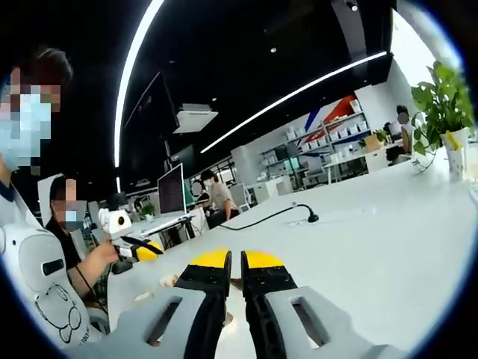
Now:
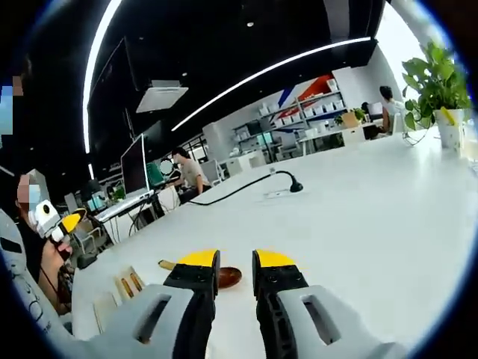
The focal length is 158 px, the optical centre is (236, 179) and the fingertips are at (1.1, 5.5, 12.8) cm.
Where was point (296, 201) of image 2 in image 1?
[314, 230]
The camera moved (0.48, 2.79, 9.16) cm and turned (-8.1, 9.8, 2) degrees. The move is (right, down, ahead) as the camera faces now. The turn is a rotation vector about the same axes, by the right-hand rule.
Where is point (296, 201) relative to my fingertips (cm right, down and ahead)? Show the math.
Match in image 1: (314, 230)
Lens distortion: too large to triangulate
Depth ≈ 34.4 cm
Right of the camera ≈ 13.8 cm
Down from the camera ≈ 5.2 cm
Offset = (right, down, depth) − fingertips = (13.8, 5.2, 34.4) − (1.1, 5.5, 12.8) = (12.7, -0.3, 21.6) cm
Between the fingers? no
